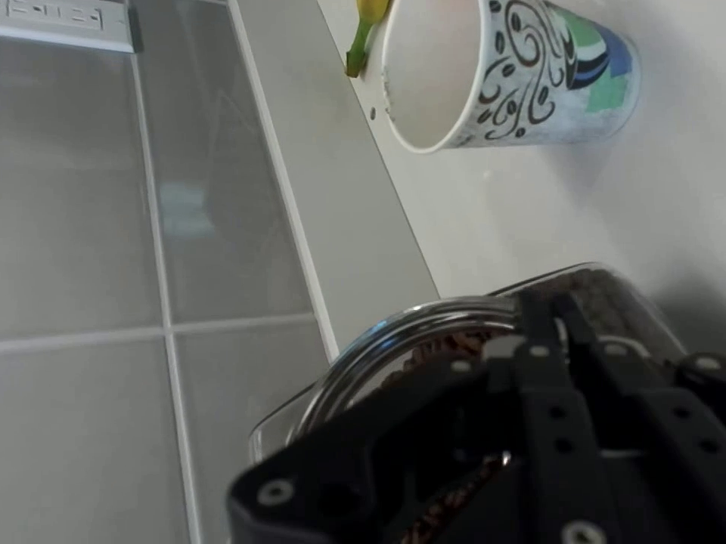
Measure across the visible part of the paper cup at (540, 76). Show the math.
Physical size ≈ 13.1 cm
Opposite edges: (382, 76), (638, 76)
Size in pixels = 638 − 382 = 256 px
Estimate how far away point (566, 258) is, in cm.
34.0
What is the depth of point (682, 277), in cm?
27.4
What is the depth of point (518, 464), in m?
0.089
